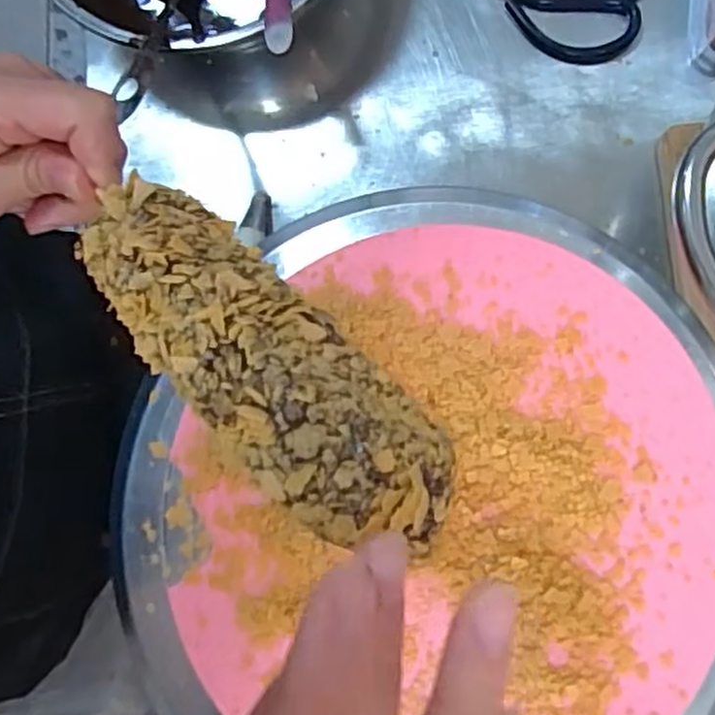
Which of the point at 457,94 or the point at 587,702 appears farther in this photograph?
the point at 457,94

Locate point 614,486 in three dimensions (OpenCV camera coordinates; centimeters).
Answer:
(11.7, 5.6, 33.4)

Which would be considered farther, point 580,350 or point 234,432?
point 580,350

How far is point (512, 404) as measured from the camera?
1.115ft

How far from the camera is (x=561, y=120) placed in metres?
0.46

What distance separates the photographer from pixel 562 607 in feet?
1.09

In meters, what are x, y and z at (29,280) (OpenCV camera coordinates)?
(-0.177, -0.046, 0.429)

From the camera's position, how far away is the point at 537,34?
468mm

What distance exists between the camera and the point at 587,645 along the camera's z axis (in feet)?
1.10

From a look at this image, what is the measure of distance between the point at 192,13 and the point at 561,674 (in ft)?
1.46

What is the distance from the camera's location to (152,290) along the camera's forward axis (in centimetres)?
22.2

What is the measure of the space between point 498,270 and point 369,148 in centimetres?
18.3

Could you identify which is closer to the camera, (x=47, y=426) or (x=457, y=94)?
(x=47, y=426)

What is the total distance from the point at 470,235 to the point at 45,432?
24.0 centimetres

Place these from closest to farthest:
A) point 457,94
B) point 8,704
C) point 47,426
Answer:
point 8,704 → point 47,426 → point 457,94

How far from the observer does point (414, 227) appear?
0.35 metres

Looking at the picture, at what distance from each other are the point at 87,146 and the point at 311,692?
0.677 feet

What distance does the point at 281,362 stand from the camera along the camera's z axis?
0.20 m

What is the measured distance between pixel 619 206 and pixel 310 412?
1.163ft

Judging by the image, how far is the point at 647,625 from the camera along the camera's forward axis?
334 mm

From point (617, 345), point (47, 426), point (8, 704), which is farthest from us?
point (47, 426)

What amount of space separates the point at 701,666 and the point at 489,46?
0.38m

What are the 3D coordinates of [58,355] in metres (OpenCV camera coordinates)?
(-0.159, -0.006, 0.432)
